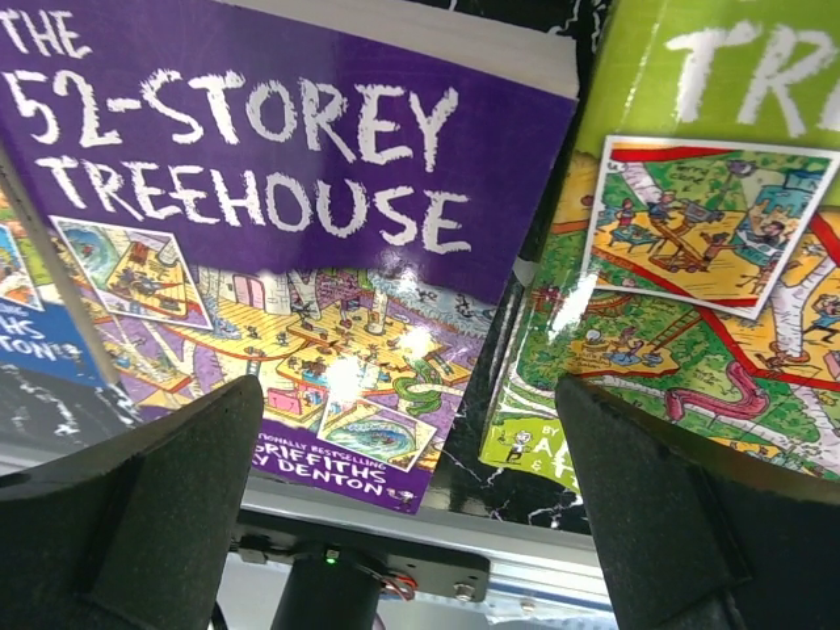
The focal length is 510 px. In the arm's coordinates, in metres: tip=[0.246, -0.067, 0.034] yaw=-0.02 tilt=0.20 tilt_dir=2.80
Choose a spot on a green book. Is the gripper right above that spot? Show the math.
Green book: at (687, 289)
Going straight down, the gripper lands at: (419, 369)
Offset right in the image ~ 0.059 m
Offset up in the image ~ 0.047 m
Image right, in the arm's axes = (cos(yaw), sin(yaw)) = (cos(-0.02), sin(-0.02)) = (1.000, -0.020)
Image up, in the arm's axes = (-sin(yaw), cos(yaw)) = (0.020, 1.000)
Move = offset right * image right + offset up * image up = 0.059 * (1.000, -0.020) + 0.047 * (0.020, 1.000) = (0.060, 0.046) m
Target = tip + move = (0.246, -0.067) + (0.060, 0.046) = (0.306, -0.021) m
Distance to move = sqrt(0.060**2 + 0.046**2) = 0.076 m
Lined up (within 0.02 m)? 0.076 >= 0.02, so no
